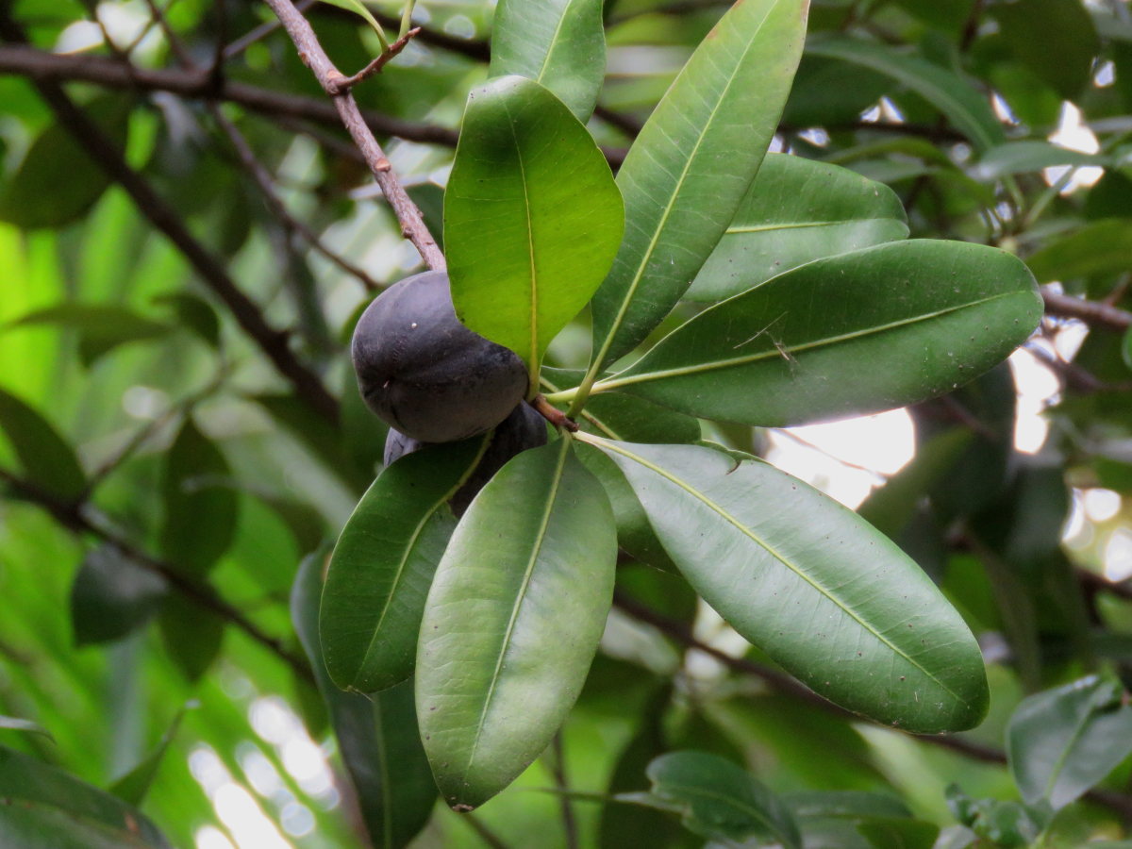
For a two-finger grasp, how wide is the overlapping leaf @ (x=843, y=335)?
3.5 cm
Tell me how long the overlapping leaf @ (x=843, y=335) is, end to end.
10.2 cm
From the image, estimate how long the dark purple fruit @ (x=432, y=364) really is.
3.8 cm
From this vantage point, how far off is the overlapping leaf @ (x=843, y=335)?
31.2 cm
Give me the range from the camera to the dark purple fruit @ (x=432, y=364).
29.6 cm
